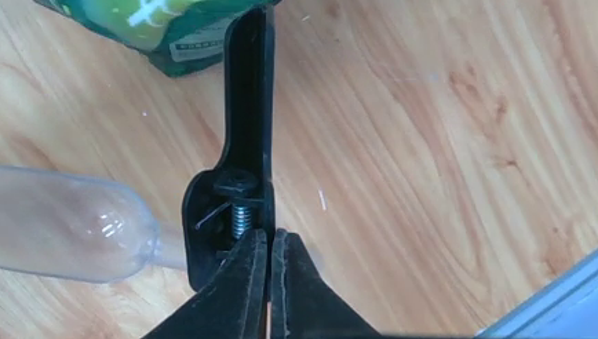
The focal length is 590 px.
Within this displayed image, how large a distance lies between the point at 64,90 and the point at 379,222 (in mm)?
226

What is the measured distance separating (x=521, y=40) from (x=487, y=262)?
0.162 meters

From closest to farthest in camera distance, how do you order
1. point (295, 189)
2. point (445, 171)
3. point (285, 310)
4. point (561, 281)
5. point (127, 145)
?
point (285, 310), point (127, 145), point (295, 189), point (445, 171), point (561, 281)

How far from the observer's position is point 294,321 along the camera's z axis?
0.089m

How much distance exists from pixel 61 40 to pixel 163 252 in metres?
0.146

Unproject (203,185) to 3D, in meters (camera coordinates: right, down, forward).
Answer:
(-0.024, 0.004, 0.144)

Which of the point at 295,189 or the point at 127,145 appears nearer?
the point at 127,145

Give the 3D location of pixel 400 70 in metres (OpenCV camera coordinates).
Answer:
(0.068, -0.066, 0.404)

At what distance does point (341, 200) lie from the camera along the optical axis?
16.07 inches

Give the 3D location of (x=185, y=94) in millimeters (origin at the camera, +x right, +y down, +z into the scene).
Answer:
(-72, -47, 370)

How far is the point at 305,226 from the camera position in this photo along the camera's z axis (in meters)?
0.404

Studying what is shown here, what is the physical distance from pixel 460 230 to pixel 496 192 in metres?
0.039

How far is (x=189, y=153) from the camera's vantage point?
37.6 centimetres

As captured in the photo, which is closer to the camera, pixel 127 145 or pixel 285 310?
pixel 285 310

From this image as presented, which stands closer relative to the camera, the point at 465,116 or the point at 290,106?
the point at 290,106

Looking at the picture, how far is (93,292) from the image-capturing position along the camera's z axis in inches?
14.73

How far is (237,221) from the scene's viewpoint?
144 mm

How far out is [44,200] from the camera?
0.358 metres

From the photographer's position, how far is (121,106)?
1.184ft

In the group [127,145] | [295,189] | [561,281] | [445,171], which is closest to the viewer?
[127,145]

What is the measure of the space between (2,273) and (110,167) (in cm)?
9.5

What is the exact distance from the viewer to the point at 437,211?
1.407 feet

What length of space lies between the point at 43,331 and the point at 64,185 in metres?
0.097
